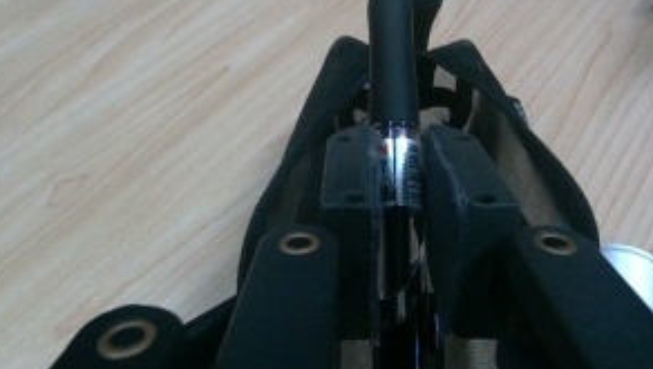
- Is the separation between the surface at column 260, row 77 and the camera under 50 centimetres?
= yes
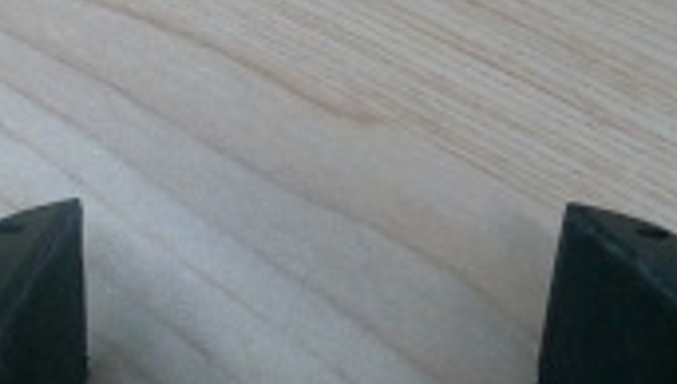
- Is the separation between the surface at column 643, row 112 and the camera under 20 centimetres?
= yes
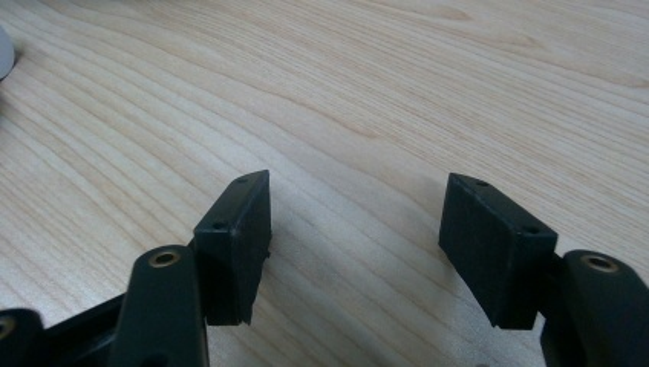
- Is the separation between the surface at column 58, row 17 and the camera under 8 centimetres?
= no
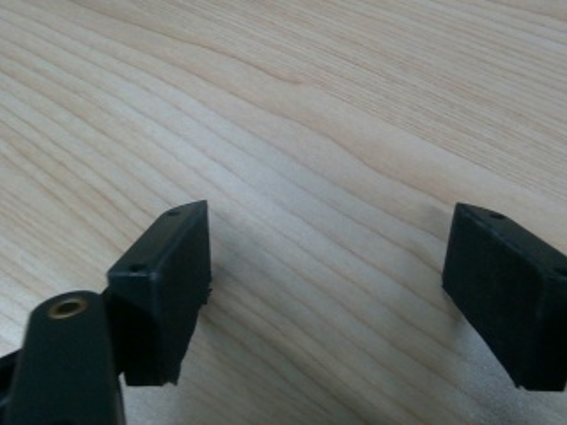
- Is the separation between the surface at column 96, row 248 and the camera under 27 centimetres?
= yes
